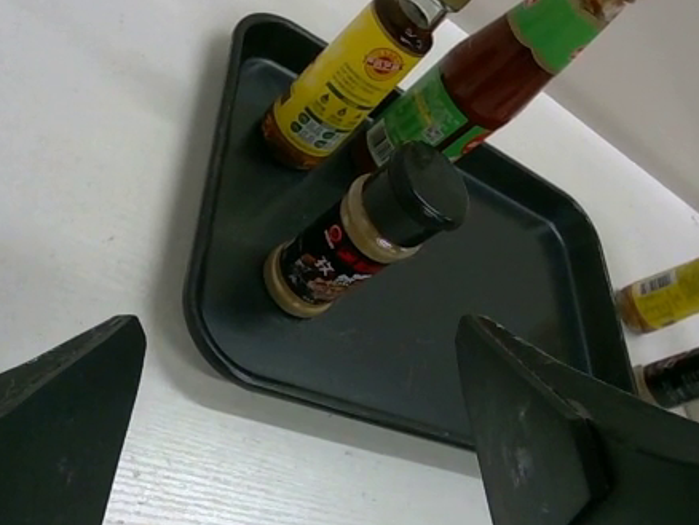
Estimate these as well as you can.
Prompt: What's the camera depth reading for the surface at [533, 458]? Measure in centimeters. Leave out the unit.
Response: 9.9

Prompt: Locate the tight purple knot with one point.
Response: No tight purple knot in view.

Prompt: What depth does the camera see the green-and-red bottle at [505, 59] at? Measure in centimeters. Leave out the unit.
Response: 32.3

